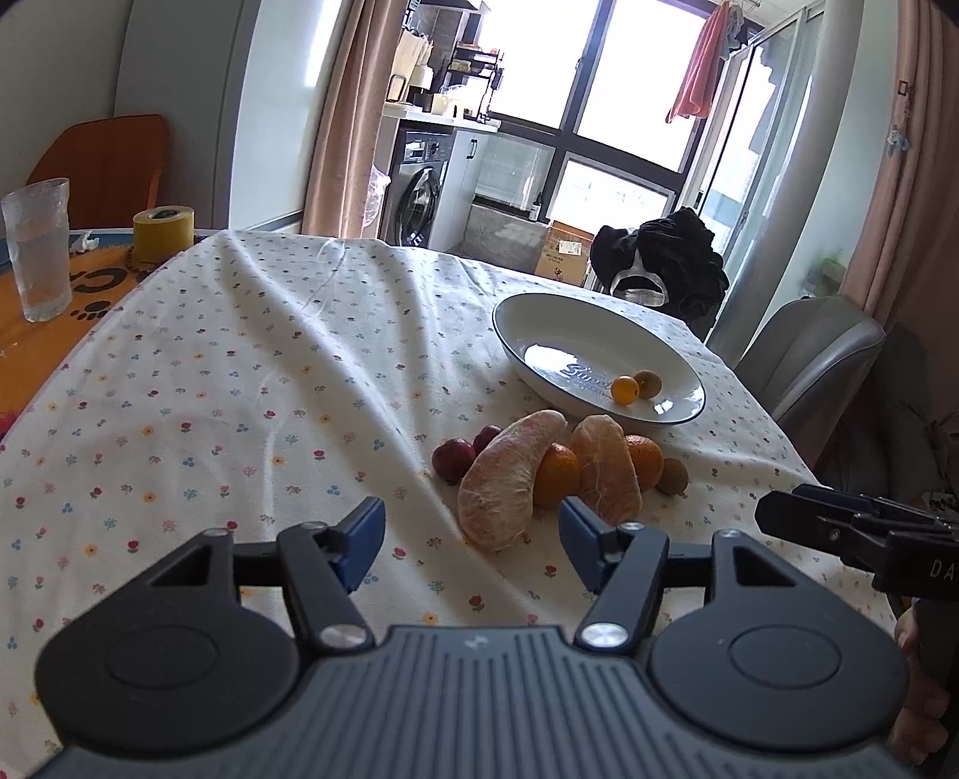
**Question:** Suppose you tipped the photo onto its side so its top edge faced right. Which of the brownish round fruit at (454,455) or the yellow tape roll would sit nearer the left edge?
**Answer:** The brownish round fruit

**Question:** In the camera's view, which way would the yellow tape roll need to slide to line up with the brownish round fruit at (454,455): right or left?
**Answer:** Right

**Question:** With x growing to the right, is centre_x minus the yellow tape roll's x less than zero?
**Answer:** No

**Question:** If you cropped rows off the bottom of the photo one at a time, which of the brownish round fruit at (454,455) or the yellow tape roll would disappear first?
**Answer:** The brownish round fruit

